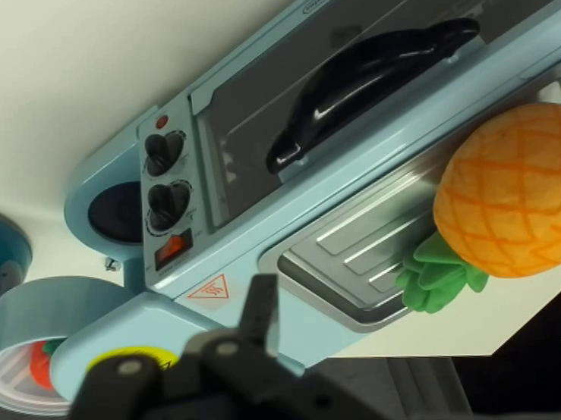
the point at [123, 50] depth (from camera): 455 millimeters.
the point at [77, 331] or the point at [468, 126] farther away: The point at [77, 331].
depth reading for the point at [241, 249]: 334 millimeters.
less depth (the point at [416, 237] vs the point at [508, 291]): The point at [416, 237].
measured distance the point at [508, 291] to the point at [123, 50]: 707 millimeters.
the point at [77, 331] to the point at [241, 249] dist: 139 millimeters.
